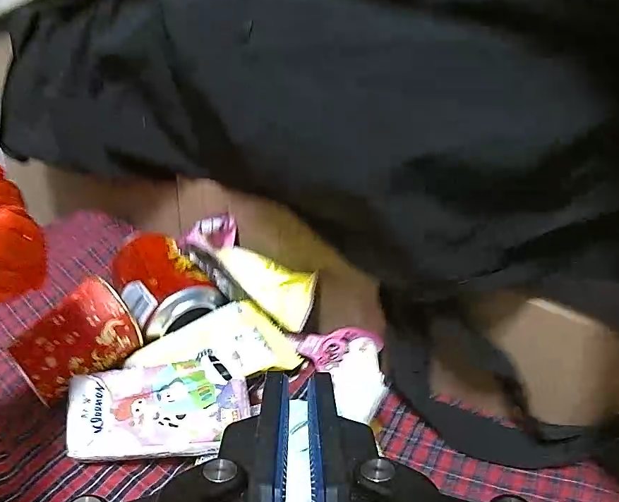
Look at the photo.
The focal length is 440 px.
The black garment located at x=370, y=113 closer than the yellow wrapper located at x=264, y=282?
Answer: yes
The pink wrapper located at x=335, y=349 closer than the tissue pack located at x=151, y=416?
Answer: no
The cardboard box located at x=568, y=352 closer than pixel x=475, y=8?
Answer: no
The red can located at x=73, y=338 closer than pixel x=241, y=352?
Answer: yes
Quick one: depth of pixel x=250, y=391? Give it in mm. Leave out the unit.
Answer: 278
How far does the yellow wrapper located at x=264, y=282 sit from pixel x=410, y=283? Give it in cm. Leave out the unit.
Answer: 12
